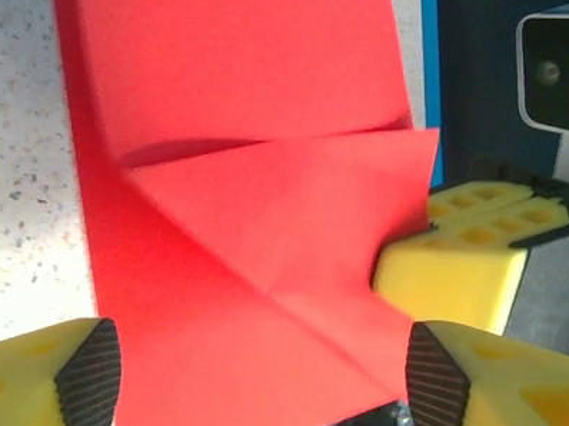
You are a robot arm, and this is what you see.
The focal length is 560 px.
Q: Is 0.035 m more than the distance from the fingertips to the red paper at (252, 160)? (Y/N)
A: N.
